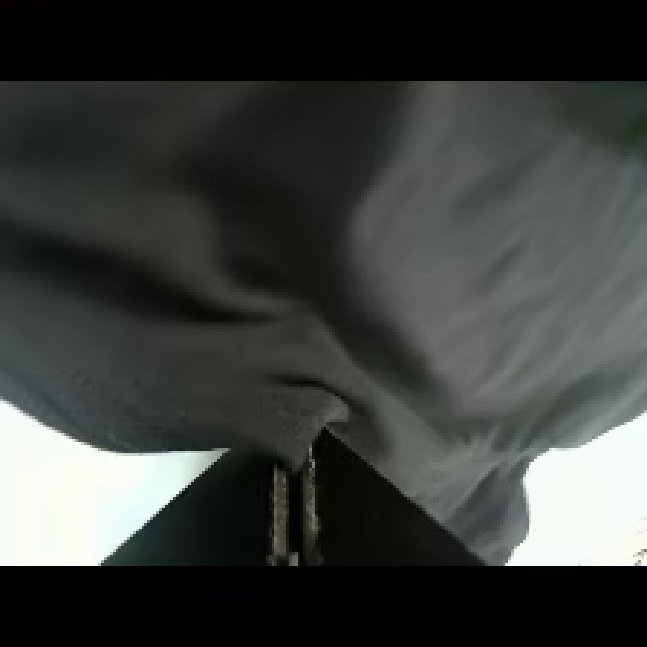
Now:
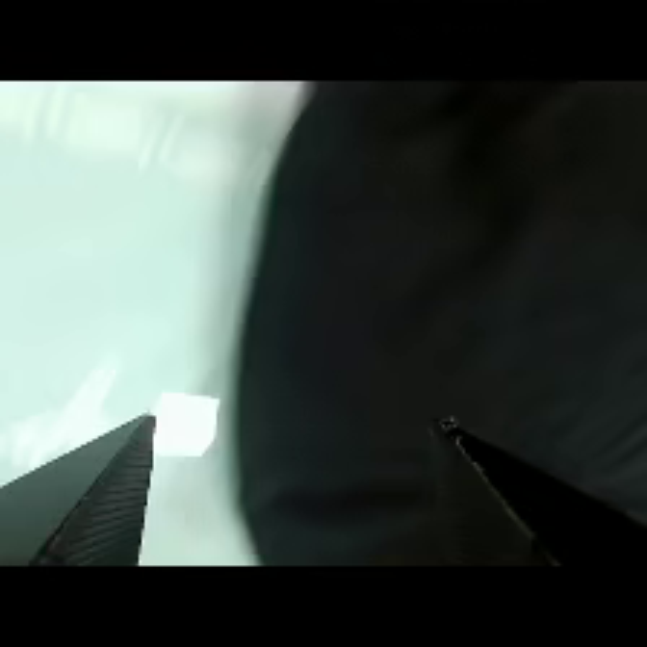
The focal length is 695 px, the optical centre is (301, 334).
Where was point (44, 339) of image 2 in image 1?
out of view
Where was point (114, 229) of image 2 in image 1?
out of view
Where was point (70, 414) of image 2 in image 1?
out of view
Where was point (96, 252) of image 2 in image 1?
out of view
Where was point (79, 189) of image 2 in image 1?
out of view
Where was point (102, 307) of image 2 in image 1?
out of view
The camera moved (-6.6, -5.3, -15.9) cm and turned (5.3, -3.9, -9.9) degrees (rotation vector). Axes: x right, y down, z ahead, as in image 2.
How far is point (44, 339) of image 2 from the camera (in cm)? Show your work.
Match in image 1: out of view, so can't triangulate
Depth by eye ≈ 22.2 cm
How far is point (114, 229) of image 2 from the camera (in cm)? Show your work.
Match in image 1: out of view, so can't triangulate
Depth by eye ≈ 21.6 cm
